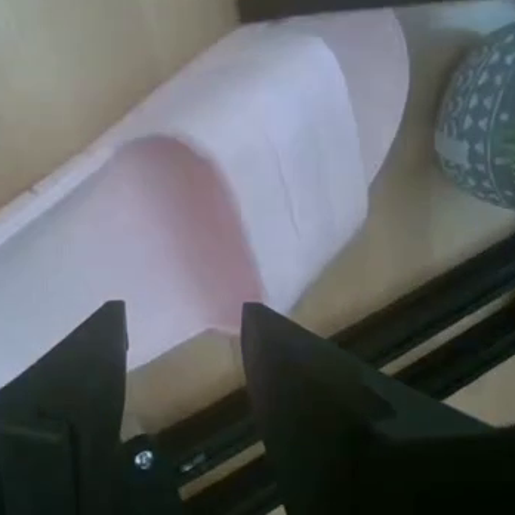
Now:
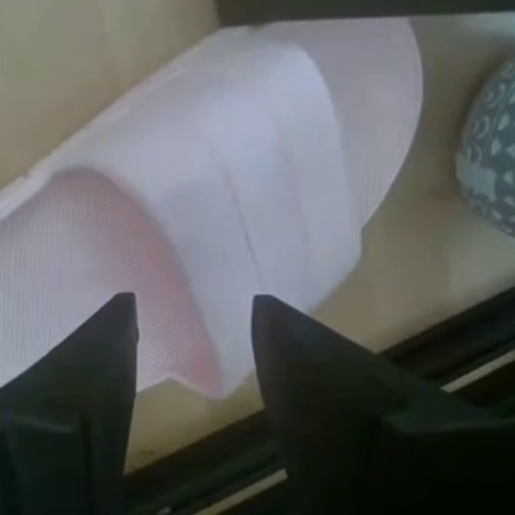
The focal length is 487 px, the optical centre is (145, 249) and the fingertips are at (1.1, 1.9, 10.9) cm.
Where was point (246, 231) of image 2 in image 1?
[286, 188]
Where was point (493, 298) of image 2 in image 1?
[469, 259]
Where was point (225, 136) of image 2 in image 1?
[266, 109]
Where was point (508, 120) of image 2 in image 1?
[477, 99]
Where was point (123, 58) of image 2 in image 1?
[160, 50]
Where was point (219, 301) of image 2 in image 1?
[267, 247]
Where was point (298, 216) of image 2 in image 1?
[323, 176]
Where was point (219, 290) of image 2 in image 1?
[268, 236]
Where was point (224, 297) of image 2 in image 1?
[270, 243]
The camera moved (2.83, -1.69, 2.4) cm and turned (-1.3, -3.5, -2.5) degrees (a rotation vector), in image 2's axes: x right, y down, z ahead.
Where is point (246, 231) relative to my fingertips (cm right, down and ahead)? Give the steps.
Same point in image 1: (286, 188)
Lens distortion: small
With the camera's turn undone = (286, 188) rotated by (1.3, 3.5, 2.5) degrees = (322, 182)
Parallax in x = 322 - 246 = 76 px
Pixels from centre = 322 - 145 = 177 px
Depth = (focal length * move right - pixels from centre * move ahead) / parallax = (487 * 2.83 - 177 * 2.4) / 76 = (1378.21 - 424.8) / 76 = 953.41 / 76 = 12.5 cm
Right of the camera = (x - centre x) * depth / focal length = (246 - 145) * 12.5 / 487 = 2.6 cm
Down from the camera = (y - centre y) * depth / focal length = (231 - 249) * 12.5 / 487 = -0.5 cm
From the fingertips = (right, down, depth) - fingertips = (2.6, -0.5, 12.5) - (1.1, 1.9, 10.9) = (1.5, -2.4, 1.6) cm
Would the fingertips close on that exact spot? no
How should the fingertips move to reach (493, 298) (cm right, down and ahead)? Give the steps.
Same point in image 1: (469, 259)
Lens distortion: small
With the camera's turn undone = (469, 259) rotated by (1.3, 3.5, 2.5) degrees = (513, 264)
Parallax in y = 264 - 298 = -34 px
Pixels from centre = 264 - 249 = 15 px
Depth = (focal length * move down - pixels from centre * move ahead) / parallax = (487 * (-1.69) - 15 * 2.4) / (-34) = (-823.03 - 36) / (-34) = -859.03 / (-34) = 25.3 cm
Right of the camera: about 18.3 cm
Down from the camera: about 2.6 cm
From the fingertips = (right, down, depth) - fingertips = (18.3, 2.6, 25.3) - (1.1, 1.9, 10.9) = (17.2, 0.7, 14.4) cm
Would the fingertips close on that exact spot? no
